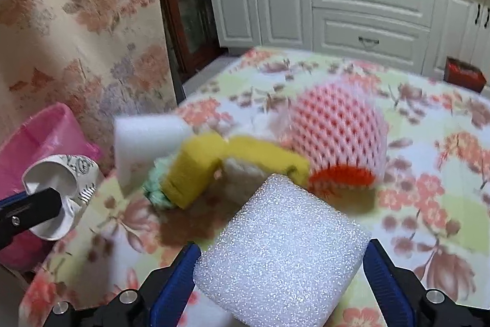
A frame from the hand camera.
If this photo were flipped upside down, would the yellow sponge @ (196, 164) appear above the white foam block @ (284, 261)? Answer: No
In a pixel editor, which arrow, right or left, would you hold to drag a marker placed on the white foam block @ (284, 261) over to the yellow sponge? Answer: Left
If a scanner read this picture from top to bottom, which of the yellow sponge or the white foam block @ (284, 261) would get scanned first? Answer: The yellow sponge
